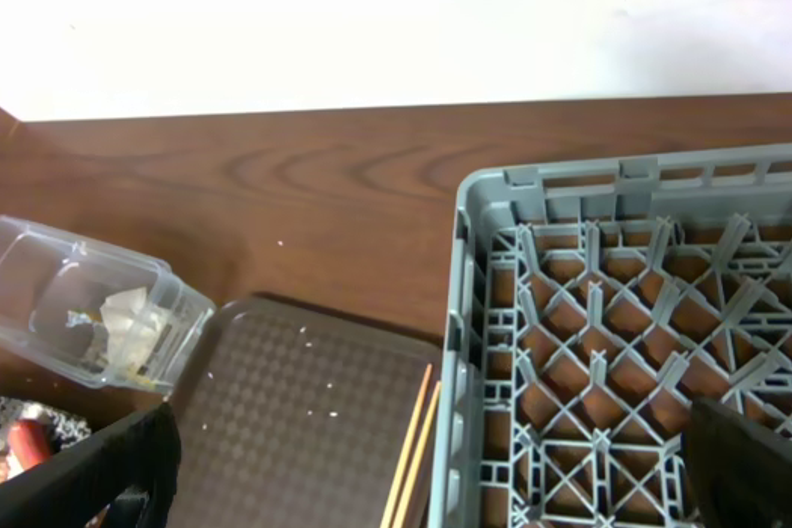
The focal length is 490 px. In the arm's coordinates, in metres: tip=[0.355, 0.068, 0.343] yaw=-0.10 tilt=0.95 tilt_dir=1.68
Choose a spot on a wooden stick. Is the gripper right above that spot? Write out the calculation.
Wooden stick: pixel (424, 388)
Going straight down, the gripper lands at: (556, 506)
Error right in the picture ≈ -0.110 m
Error up in the picture ≈ 0.099 m
Picture right, in the arm's axes = (cos(yaw), sin(yaw)) = (cos(-0.10), sin(-0.10)) = (0.995, -0.100)
Picture up, in the arm's axes = (-sin(yaw), cos(yaw)) = (0.100, 0.995)
Move = error right × picture right + error up × picture up = -0.110 × (0.995, -0.100) + 0.099 × (0.100, 0.995) = (-0.100, 0.110) m
New position = tip + move = (0.355, 0.068) + (-0.100, 0.110) = (0.255, 0.178) m
Length of the move = √((-0.100)² + 0.110²) = 0.149 m
Lined up (within 0.02 m)? 0.149 ≥ 0.02, so no
